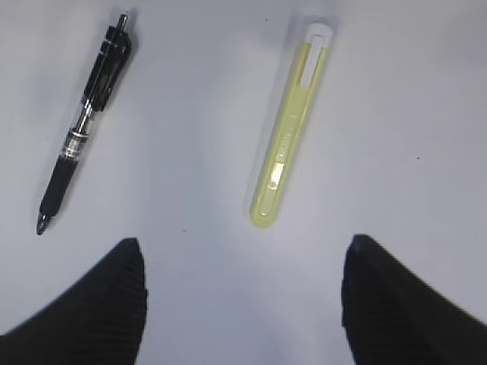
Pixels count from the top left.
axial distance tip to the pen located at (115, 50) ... 16.6 centimetres
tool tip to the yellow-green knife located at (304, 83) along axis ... 15.3 centimetres
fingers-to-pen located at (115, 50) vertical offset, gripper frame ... 1.8 centimetres up
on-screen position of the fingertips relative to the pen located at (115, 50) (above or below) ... below
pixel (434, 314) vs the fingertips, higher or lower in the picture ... lower
